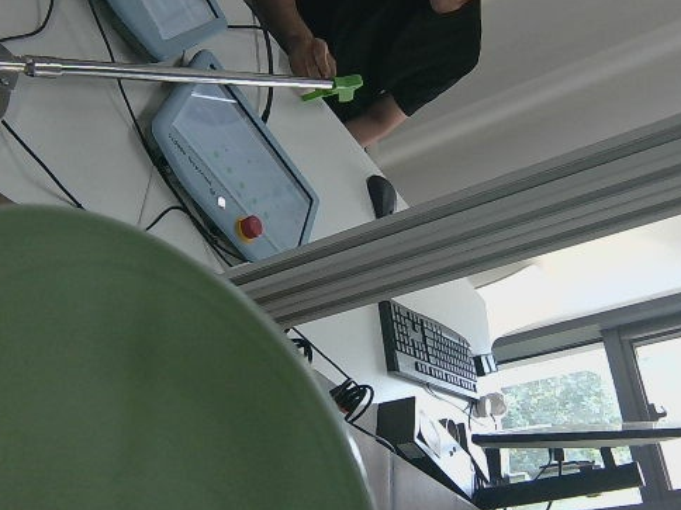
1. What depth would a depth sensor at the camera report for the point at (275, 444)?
Its depth is about 0.193 m.
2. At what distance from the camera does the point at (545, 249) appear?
About 0.440 m.
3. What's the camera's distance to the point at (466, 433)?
The camera is 1.290 m from the point at (466, 433).
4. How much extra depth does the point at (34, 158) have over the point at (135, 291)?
That's about 0.419 m.
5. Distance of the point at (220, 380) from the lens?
I'd estimate 0.198 m.
